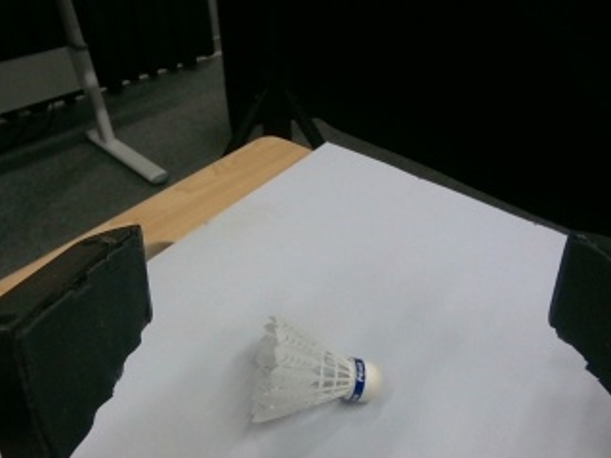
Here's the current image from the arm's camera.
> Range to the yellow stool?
not in the image
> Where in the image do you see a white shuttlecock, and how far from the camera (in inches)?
column 314, row 374, 9.3 in
